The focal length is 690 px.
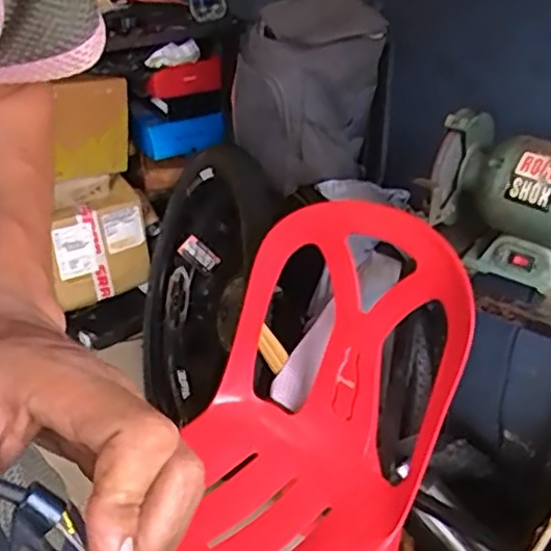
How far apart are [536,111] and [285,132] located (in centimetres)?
45.0

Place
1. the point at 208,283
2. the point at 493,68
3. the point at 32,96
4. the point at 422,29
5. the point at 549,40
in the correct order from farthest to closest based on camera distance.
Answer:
the point at 208,283 → the point at 422,29 → the point at 493,68 → the point at 549,40 → the point at 32,96

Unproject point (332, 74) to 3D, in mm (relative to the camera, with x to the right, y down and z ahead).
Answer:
(103, -368, 1256)

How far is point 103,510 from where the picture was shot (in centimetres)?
22.2

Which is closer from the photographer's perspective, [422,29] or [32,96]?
[32,96]

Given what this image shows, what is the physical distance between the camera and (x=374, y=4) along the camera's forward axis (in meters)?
1.276

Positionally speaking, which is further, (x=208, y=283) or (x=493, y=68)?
(x=208, y=283)

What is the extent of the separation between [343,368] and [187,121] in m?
0.955

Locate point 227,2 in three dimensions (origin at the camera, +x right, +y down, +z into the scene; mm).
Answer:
(-118, -666, 1675)

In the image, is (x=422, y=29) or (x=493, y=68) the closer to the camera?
(x=493, y=68)

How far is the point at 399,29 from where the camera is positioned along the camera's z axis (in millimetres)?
1327

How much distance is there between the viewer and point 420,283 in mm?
968

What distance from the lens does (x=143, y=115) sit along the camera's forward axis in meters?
1.790

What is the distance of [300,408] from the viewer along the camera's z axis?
1155mm

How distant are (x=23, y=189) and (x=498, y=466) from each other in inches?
47.99

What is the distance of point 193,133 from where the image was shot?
1.805 metres

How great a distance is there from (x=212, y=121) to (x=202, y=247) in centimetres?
42.8

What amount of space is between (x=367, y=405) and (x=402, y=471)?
9.97 inches

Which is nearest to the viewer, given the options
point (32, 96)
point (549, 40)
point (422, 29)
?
point (32, 96)

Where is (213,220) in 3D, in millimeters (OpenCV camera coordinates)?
(-158, -140, 1756)

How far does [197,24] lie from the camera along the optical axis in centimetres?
166.2

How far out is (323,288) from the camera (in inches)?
51.67

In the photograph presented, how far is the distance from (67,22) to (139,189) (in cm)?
151.3
